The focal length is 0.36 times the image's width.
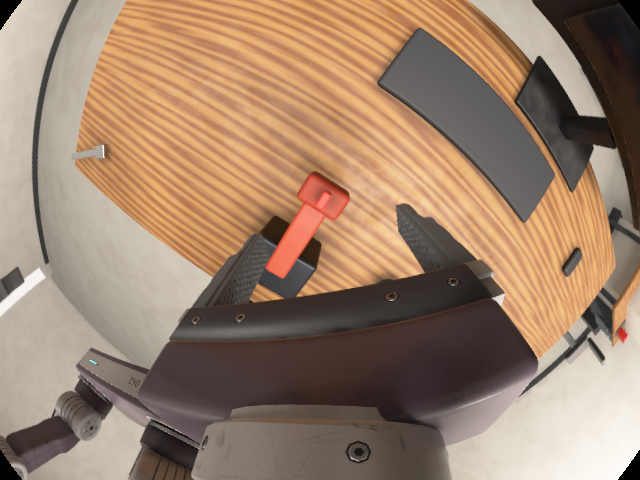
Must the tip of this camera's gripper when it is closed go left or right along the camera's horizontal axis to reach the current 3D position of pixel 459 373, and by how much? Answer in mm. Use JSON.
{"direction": "right", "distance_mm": 21}

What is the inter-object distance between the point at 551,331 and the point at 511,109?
898mm

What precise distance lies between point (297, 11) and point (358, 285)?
0.611 metres

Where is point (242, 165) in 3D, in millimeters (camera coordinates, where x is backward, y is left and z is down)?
(-433, 157, -151)

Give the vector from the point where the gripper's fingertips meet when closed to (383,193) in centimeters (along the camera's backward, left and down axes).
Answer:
(-24.5, -11.5, -8.4)

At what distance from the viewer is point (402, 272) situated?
1.636 ft

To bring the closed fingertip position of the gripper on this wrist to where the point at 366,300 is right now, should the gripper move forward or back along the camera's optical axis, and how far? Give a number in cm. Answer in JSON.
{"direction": "back", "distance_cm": 11.8}

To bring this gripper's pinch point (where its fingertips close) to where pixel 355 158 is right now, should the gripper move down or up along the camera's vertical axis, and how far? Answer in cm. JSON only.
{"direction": "up", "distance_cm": 14.6}

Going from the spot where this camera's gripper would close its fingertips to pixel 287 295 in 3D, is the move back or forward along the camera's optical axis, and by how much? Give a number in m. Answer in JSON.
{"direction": "forward", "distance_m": 0.239}

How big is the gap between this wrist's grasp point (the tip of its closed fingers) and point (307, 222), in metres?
0.170

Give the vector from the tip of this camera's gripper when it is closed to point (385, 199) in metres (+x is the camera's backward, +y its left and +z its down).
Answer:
(-0.249, -0.120, -0.073)

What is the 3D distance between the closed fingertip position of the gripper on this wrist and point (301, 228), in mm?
176

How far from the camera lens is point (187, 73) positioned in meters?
0.350

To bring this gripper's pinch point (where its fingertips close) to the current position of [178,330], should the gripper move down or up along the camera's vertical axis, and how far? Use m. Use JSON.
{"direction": "down", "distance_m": 0.041}

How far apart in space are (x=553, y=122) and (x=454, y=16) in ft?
1.070

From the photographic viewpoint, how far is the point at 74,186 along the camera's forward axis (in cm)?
137.2

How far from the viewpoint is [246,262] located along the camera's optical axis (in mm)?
149

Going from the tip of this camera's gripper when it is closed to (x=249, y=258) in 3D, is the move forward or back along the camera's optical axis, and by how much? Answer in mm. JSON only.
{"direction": "back", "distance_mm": 29}

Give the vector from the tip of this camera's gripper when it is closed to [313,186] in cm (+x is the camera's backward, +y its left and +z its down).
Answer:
(-13.0, 1.7, -6.8)

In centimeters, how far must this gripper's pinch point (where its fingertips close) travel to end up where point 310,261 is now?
21.7
